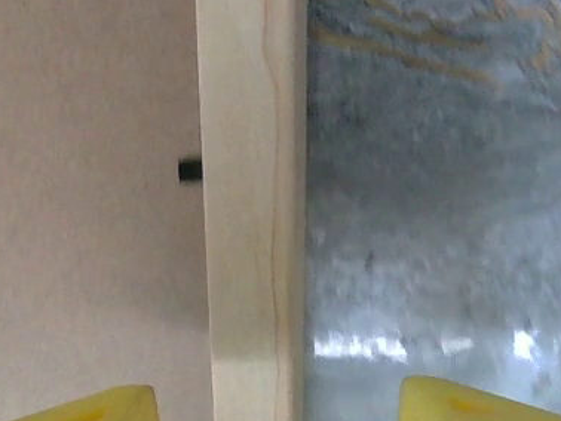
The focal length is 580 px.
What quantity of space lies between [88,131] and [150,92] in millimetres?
16

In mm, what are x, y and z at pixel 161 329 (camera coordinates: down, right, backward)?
(26, -26, -125)

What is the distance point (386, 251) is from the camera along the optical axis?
109 millimetres

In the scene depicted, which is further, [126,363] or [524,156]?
[126,363]

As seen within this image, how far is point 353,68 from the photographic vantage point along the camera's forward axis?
99 millimetres

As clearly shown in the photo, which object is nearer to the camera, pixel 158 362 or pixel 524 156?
pixel 524 156

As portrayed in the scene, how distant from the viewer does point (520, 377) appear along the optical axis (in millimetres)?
112

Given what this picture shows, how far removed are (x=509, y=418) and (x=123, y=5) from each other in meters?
0.090

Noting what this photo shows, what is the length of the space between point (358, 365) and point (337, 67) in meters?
0.059

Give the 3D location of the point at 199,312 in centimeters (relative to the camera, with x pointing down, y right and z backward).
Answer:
(2.1, -1.7, -12.1)

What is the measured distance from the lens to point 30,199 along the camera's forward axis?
120 millimetres

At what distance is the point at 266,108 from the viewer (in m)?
0.083

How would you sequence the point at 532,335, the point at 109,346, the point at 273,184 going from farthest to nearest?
the point at 109,346
the point at 532,335
the point at 273,184

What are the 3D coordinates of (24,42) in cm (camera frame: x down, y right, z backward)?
(-3.2, -4.9, -10.8)

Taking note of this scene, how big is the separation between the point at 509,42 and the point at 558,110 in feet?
0.046

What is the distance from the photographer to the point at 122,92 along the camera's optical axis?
10.8 cm

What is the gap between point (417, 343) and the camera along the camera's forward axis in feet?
0.372

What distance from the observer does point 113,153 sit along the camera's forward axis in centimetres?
11.2

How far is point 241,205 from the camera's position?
88mm

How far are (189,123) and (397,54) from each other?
39mm

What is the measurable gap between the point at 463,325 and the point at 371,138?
40 mm

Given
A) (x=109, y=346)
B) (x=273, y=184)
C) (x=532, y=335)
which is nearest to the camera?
(x=273, y=184)
